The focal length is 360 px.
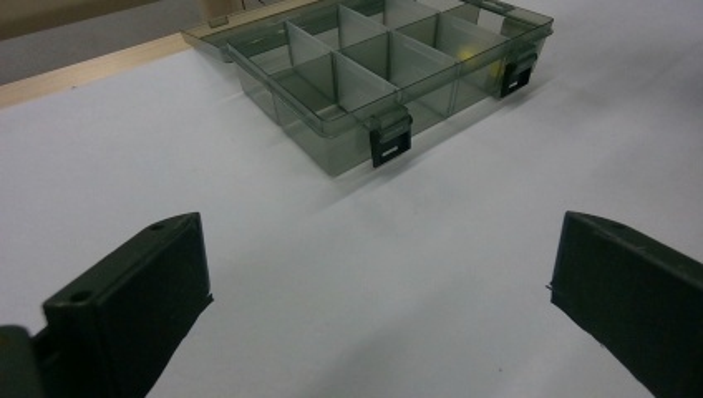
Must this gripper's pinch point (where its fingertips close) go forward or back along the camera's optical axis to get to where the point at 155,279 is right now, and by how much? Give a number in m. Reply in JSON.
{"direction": "back", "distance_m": 0.043}

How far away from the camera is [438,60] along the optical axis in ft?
0.746

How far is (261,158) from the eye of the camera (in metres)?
0.230

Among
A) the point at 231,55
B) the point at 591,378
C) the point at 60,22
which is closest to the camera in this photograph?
the point at 591,378

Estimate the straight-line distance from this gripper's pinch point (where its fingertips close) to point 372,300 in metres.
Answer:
0.063

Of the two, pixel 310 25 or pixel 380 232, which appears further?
pixel 310 25

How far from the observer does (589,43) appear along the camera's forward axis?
12.71 inches

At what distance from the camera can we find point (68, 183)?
0.220 metres

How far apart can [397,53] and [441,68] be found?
0.137ft

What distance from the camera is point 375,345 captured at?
15.0cm

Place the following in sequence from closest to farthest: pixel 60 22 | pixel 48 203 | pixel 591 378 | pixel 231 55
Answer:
pixel 591 378, pixel 48 203, pixel 231 55, pixel 60 22

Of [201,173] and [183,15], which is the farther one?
[183,15]

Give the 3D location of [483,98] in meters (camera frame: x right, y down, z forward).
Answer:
(0.096, -0.073, 0.261)

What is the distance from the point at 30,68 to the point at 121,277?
7.788 feet

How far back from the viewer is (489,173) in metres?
0.215

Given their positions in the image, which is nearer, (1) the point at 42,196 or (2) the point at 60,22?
(1) the point at 42,196

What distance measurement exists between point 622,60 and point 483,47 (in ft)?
0.484

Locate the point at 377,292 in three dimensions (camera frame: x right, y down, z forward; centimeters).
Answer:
(1.2, 4.3, 16.6)

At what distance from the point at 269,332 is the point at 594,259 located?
0.420 feet

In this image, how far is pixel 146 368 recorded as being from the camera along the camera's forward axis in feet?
0.224

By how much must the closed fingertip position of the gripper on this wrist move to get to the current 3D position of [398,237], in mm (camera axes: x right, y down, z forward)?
(15, 12, 72)

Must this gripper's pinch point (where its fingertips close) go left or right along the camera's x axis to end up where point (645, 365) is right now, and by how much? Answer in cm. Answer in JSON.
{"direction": "right", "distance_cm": 3.8}

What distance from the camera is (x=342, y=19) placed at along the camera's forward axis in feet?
0.941

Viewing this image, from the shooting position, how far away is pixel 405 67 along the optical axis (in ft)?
0.827

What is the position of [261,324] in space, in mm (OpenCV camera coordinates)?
(-39, 55, 157)

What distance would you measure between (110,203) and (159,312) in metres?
0.171

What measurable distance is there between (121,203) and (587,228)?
227 mm
